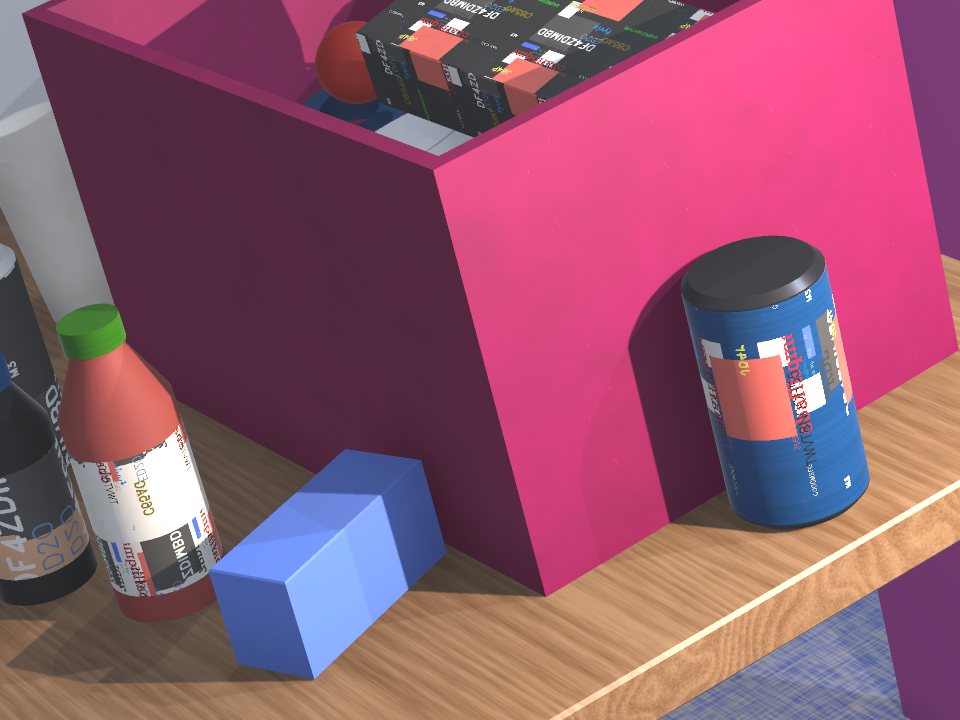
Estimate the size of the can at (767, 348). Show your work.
True size ≈ 13.4 cm
Endpoints: (745, 239), (805, 527)
Size in pixels = √((805 − 745)² + (527 − 239)²) = 294 px
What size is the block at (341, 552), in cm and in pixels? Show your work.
True size ≈ 12.0 cm
Endpoints: (233, 649), (425, 479)
Size in pixels = √((425 − 233)² + (649 − 479)²) = 256 px
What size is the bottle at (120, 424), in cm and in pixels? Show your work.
True size ≈ 15.7 cm
Endpoints: (82, 307), (184, 615)
Size in pixels = √((184 − 82)² + (615 − 307)²) = 324 px
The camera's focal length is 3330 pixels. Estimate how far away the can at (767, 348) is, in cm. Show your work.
Depth = focal length × true size / size in pixels = 3330 × 13.4 / 294 = 151.8 cm
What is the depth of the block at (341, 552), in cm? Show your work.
Depth = focal length × true size / size in pixels = 3330 × 12.0 / 256 = 156.1 cm
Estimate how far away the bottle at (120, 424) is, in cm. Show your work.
Depth = focal length × true size / size in pixels = 3330 × 15.7 / 324 = 161.4 cm
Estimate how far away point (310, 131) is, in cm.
150.6
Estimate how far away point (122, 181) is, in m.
1.71
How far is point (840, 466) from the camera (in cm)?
151.5
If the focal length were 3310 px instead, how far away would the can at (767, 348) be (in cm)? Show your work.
Depth = focal length × true size / size in pixels = 3310 × 13.4 / 294 = 150.9 cm
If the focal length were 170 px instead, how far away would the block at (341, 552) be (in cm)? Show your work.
Depth = focal length × true size / size in pixels = 170 × 12.0 / 256 = 8.0 cm
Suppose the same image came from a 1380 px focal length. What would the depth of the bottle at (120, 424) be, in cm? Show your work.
Depth = focal length × true size / size in pixels = 1380 × 15.7 / 324 = 66.9 cm
